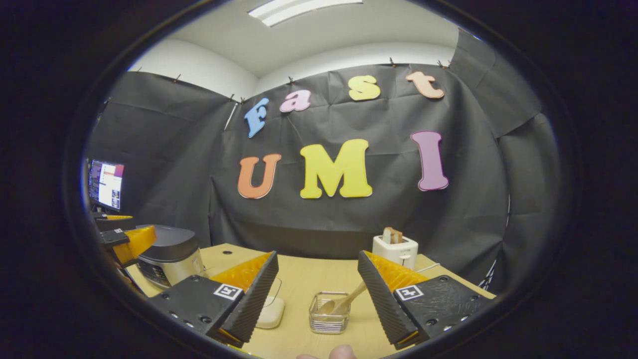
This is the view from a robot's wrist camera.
Along the camera's viewing axis, the point at 355,175 is 71.8 cm out.
The Euclidean distance from the point at 308,229 to the point at 314,113 measures 73.4 cm.
Along the camera's viewing axis, the point at 413,242 is 45.6 cm out.
The point at 308,229 has a depth from the camera of 77.3 cm.
For the point at 314,113 versus the point at 406,126, the deeper object is the point at 314,113.
